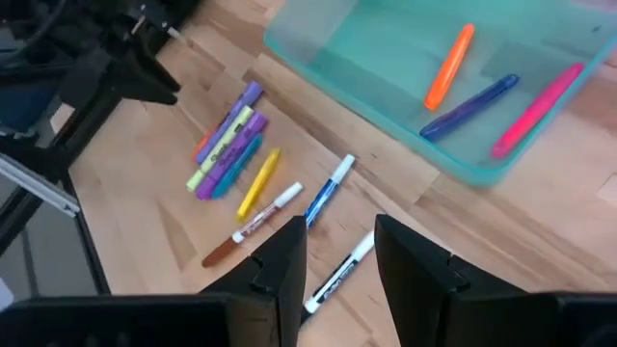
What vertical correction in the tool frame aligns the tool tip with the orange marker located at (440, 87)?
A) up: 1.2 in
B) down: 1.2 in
A
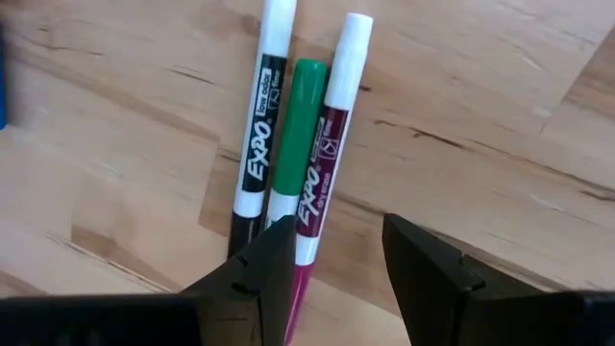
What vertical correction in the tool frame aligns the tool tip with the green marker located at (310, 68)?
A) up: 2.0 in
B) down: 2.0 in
A
